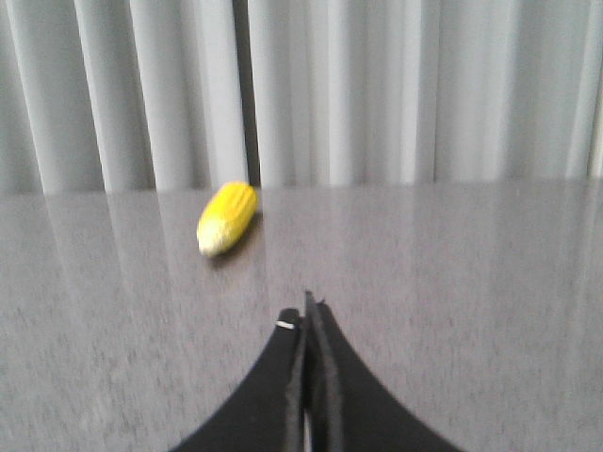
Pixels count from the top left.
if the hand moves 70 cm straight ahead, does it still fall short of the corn no
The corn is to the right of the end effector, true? no
